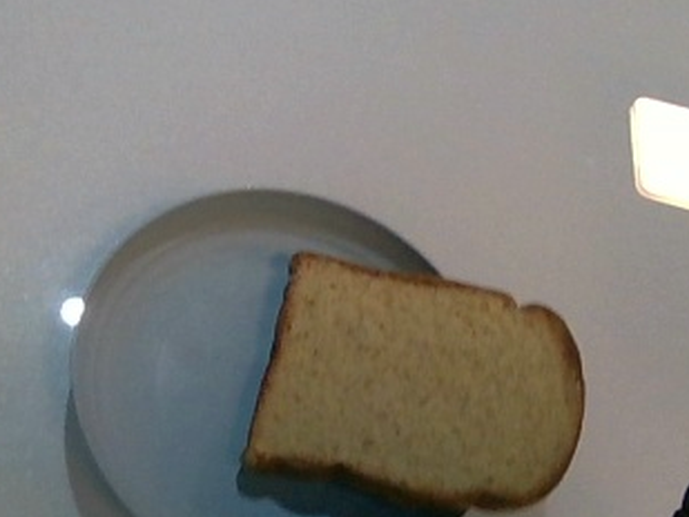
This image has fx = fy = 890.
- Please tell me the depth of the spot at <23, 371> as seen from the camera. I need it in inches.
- The distance between the lens and the spot at <23, 371> is 15 in.
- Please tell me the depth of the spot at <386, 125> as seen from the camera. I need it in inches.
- The distance between the lens and the spot at <386, 125> is 21 in.
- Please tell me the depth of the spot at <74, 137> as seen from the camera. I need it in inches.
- The distance between the lens and the spot at <74, 137> is 18 in.
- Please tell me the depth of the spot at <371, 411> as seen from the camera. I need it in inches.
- The distance between the lens and the spot at <371, 411> is 15 in.
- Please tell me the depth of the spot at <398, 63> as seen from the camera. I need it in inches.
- The distance between the lens and the spot at <398, 63> is 23 in.
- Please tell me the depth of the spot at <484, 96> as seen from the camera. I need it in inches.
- The distance between the lens and the spot at <484, 96> is 23 in.
